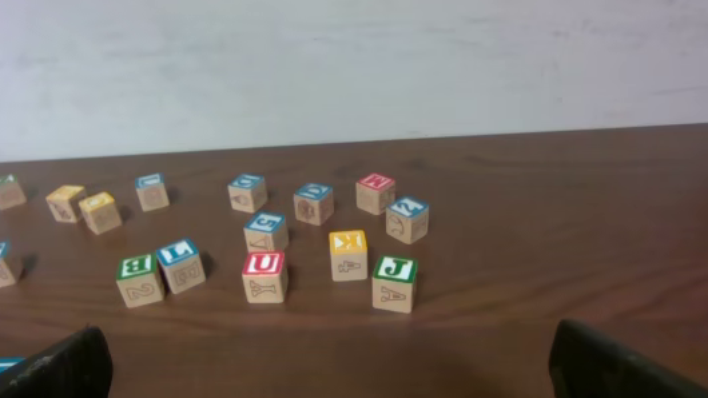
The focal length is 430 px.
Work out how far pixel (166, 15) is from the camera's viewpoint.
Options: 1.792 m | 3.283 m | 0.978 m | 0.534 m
0.534 m
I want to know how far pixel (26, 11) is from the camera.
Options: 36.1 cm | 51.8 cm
51.8 cm
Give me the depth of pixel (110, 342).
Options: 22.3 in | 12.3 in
12.3 in
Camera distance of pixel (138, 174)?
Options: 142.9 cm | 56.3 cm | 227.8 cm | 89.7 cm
56.3 cm
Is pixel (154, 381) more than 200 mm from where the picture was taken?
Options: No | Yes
Yes
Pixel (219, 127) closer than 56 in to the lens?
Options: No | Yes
Yes
